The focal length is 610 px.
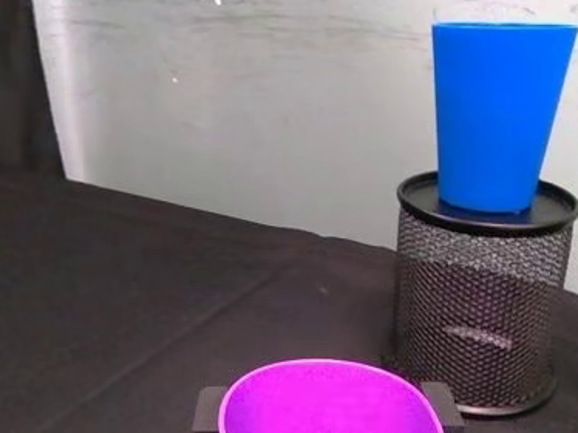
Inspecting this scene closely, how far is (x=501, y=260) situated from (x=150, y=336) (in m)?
0.201

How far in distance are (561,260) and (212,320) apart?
0.201 meters

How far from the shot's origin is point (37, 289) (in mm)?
408

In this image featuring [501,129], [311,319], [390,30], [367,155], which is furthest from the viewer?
[367,155]

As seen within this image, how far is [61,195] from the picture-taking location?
607mm

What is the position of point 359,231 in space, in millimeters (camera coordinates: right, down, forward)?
(96, 20, 837)

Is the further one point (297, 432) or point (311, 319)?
point (311, 319)

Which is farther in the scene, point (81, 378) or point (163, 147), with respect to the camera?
point (163, 147)

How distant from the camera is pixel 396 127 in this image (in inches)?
29.97

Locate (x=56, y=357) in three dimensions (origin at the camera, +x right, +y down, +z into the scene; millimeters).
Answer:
(-127, 77, 331)

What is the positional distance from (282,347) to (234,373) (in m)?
0.036

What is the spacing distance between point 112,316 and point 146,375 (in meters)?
0.071

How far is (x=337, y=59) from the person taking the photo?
0.774m

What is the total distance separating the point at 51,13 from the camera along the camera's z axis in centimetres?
100.7

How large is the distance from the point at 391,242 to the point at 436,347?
1.752 feet

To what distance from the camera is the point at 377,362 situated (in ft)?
1.085

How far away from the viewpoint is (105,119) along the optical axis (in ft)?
3.344

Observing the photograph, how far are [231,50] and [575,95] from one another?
44.8cm

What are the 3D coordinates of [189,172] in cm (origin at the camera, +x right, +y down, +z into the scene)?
(-15.7, -7.0, 96.0)

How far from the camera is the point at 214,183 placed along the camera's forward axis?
94.0 cm

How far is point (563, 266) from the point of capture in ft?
0.902

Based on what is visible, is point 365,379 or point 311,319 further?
point 311,319

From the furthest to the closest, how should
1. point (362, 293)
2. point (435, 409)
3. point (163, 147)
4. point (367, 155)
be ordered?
point (163, 147) > point (367, 155) > point (362, 293) > point (435, 409)
